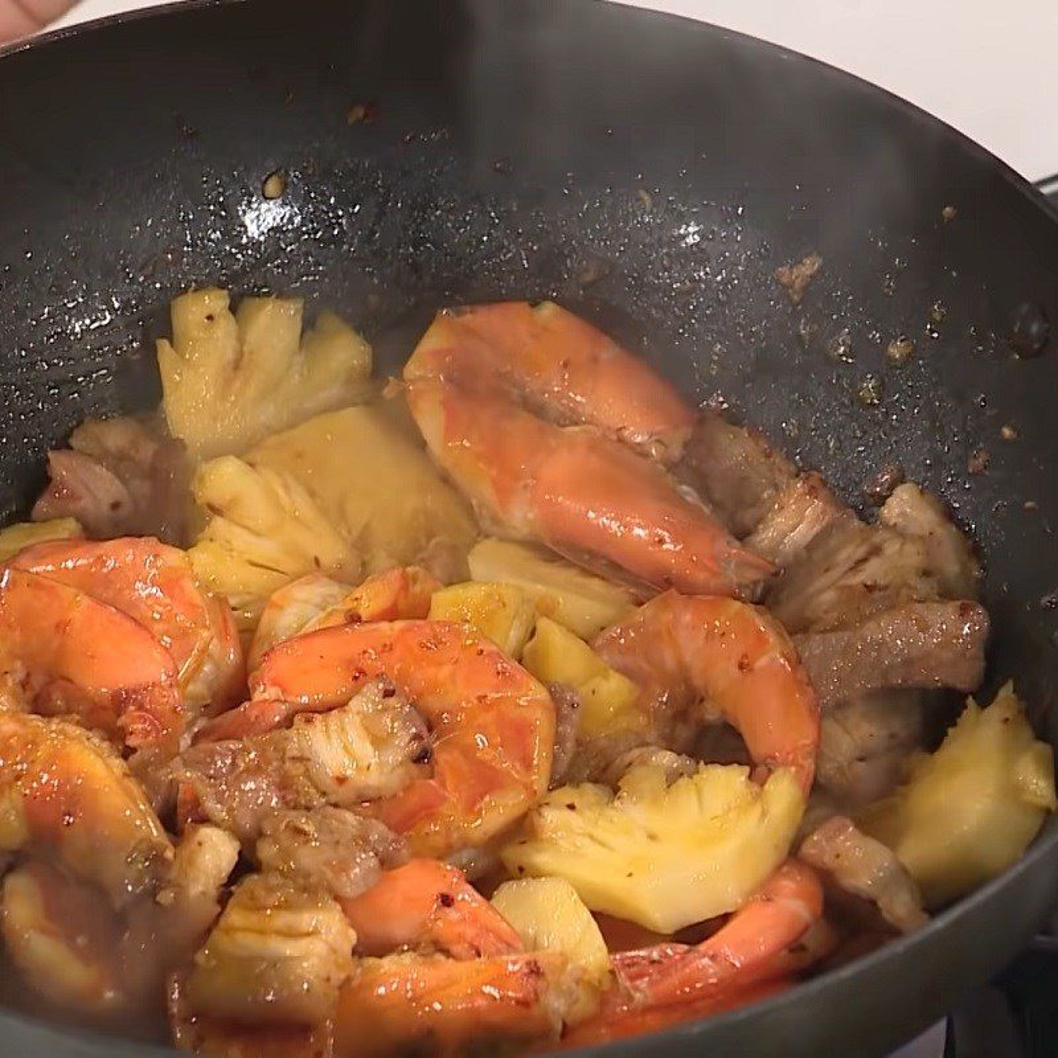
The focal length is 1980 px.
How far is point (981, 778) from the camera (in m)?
0.324
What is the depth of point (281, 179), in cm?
40.7
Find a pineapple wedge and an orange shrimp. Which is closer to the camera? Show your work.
Pineapple wedge: at (661, 841), depth: about 32.3 cm
Orange shrimp: at (568, 459), depth: about 38.1 cm
Depths: 32.3 < 38.1
Closer: pineapple wedge
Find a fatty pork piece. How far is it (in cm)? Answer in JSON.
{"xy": [303, 763], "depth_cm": 32.8}
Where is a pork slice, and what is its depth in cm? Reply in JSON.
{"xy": [898, 651], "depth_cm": 34.8}
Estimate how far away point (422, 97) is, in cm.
40.2
